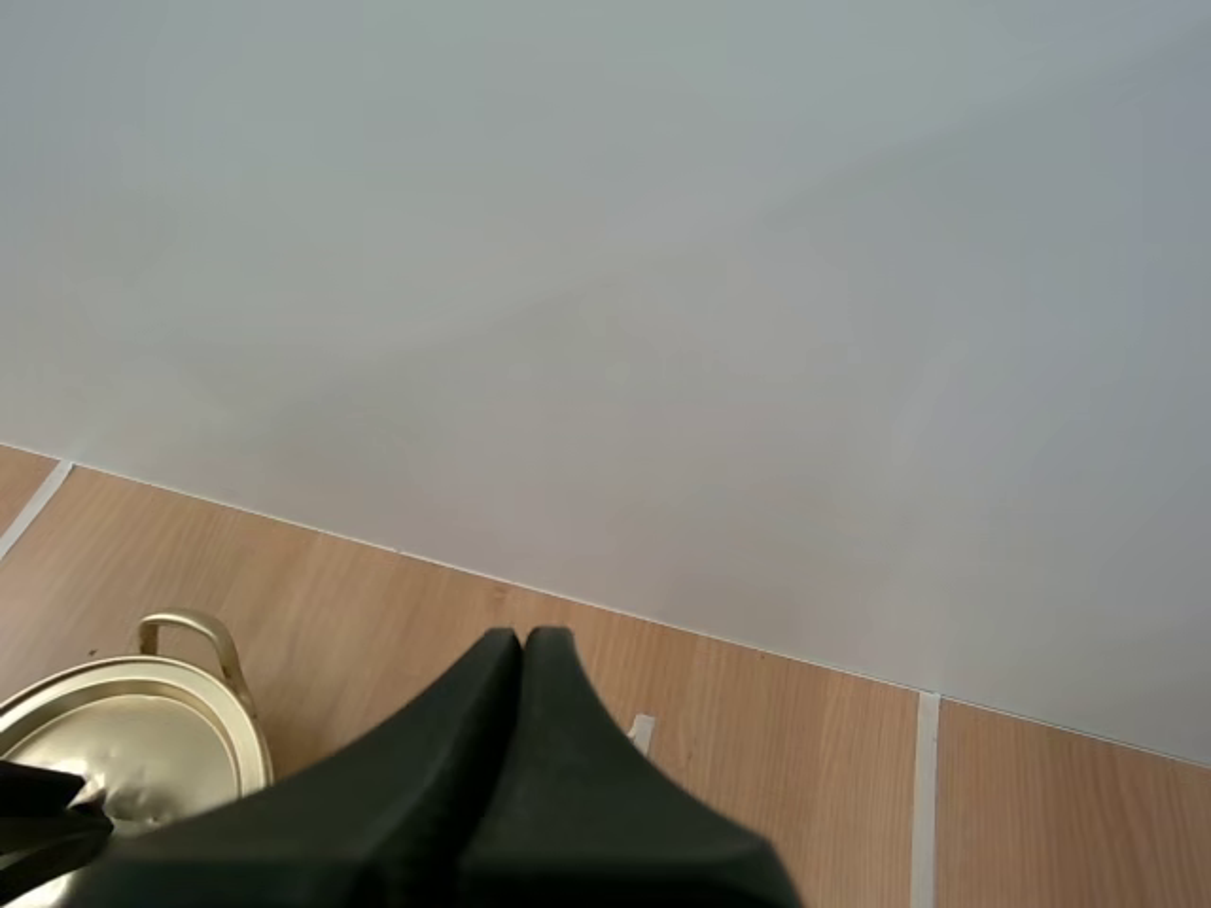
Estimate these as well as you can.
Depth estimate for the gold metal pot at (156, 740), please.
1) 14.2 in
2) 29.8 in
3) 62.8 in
1) 14.2 in
